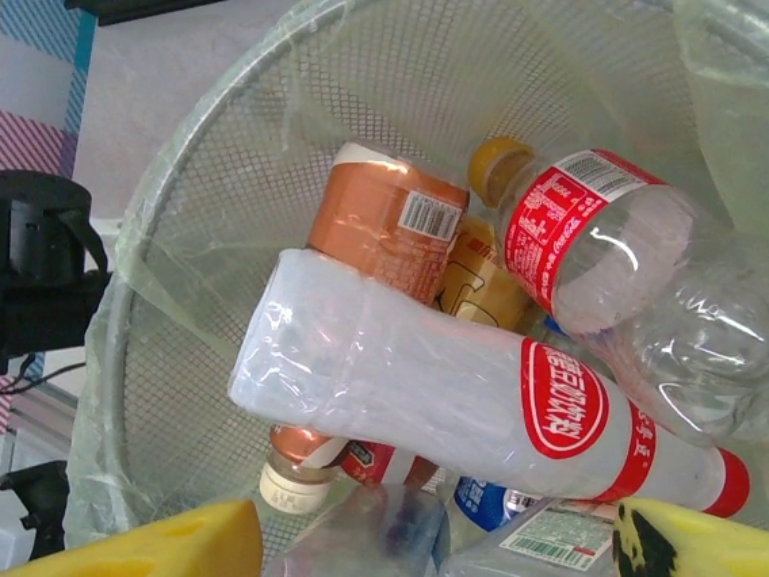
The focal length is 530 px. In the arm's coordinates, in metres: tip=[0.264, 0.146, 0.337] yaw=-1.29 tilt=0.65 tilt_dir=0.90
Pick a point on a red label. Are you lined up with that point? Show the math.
Red label: at (563, 396)
Where the gripper would land, going straight down: (539, 451)
Offset right in the picture ≈ 0.007 m
Offset up in the picture ≈ 0.017 m
Picture right, in the arm's axes = (cos(yaw), sin(yaw)) = (cos(-1.29), sin(-1.29)) = (0.277, -0.961)
Picture up, in the arm's axes = (-sin(yaw), cos(yaw)) = (0.961, 0.277)
Move = offset right * picture right + offset up * picture up = 0.007 * (0.277, -0.961) + 0.017 * (0.961, 0.277) = (0.018, -0.002) m
New position = tip + move = (0.264, 0.146) + (0.018, -0.002) = (0.282, 0.144) m
Length of the move = sqrt(0.018^2 + (-0.002)^2) = 0.018 m
Lined up (within 0.02 m)? 0.018 < 0.02, so yes
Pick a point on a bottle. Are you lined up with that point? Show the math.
Bottle: at (714, 324)
Where the gripper would land, going straight down: (539, 451)
Offset right in the picture ≈ 0.051 m
Offset up in the picture ≈ 0.038 m
Picture right, in the arm's axes = (cos(yaw), sin(yaw)) = (cos(-1.29), sin(-1.29)) = (0.277, -0.961)
Picture up, in the arm's axes = (-sin(yaw), cos(yaw)) = (0.961, 0.277)
Move = offset right * picture right + offset up * picture up = 0.051 * (0.277, -0.961) + 0.038 * (0.961, 0.277) = (0.051, -0.038) m
New position = tip + move = (0.264, 0.146) + (0.051, -0.038) = (0.315, 0.108) m
Length of the move = sqrt(0.051^2 + (-0.038)^2) = 0.064 m
Lined up (within 0.02 m)? 0.064 >= 0.02, so no
